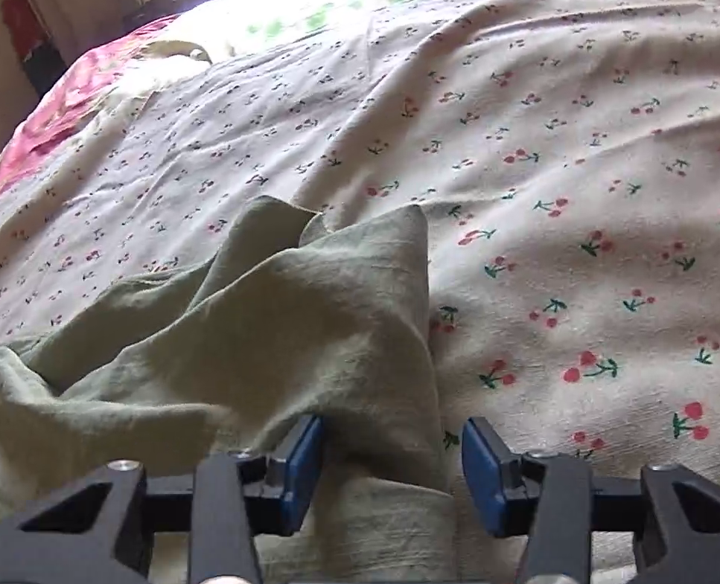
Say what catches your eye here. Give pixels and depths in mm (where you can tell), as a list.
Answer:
- sheet [694,245]: 182 mm
- pants [277,334]

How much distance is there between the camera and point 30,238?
47.1cm

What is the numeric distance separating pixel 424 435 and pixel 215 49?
0.675 meters

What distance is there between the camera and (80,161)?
0.522 m

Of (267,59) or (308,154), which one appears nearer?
(308,154)

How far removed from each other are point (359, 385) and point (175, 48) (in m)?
0.882

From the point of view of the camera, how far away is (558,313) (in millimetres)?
191

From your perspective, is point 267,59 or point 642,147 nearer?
point 642,147

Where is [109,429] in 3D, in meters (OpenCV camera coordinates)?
(-0.084, 0.046, 0.169)

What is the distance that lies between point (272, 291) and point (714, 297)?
0.151 meters

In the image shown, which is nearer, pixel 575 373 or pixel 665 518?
pixel 665 518

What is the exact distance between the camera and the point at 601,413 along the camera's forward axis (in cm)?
15.9

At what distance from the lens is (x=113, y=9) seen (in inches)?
74.08

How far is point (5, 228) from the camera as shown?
462 millimetres

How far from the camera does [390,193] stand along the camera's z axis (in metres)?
0.298

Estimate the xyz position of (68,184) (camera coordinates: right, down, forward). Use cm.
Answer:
(-29.7, -10.9, 50.3)

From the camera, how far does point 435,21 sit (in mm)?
435

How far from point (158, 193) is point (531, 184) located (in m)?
0.305
